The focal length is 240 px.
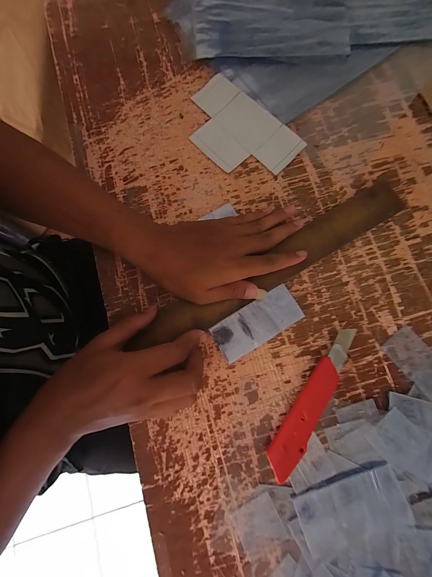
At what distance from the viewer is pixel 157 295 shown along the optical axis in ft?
0.954

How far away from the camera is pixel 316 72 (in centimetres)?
35.3

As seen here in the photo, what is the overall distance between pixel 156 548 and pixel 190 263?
0.289 metres

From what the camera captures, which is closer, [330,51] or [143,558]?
[330,51]

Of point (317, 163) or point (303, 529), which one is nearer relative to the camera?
point (303, 529)

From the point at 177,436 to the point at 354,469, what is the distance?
190 millimetres

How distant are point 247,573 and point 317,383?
0.196 metres

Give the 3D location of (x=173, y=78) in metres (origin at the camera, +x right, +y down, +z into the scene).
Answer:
(-0.062, -0.307, 0.349)

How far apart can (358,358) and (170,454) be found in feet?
0.776

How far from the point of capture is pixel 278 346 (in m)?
0.280

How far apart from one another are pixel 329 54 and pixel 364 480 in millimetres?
553

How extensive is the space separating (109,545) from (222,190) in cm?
149.9

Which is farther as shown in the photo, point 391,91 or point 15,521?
point 391,91

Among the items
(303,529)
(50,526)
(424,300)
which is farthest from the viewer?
(50,526)

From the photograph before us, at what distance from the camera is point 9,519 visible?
0.242 meters

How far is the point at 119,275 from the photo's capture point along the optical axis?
295 mm

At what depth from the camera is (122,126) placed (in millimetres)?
335

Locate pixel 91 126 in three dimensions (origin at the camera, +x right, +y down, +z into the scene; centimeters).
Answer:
(-17.3, -22.5, 33.4)

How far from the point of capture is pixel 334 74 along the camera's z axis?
35.2 centimetres

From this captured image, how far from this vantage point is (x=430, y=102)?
0.349 meters

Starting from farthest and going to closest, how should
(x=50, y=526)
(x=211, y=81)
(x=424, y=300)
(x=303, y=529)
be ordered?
(x=50, y=526) → (x=211, y=81) → (x=424, y=300) → (x=303, y=529)

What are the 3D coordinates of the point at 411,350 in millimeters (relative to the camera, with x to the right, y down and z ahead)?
(231, 73, 282)

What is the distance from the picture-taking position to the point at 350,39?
0.352 m
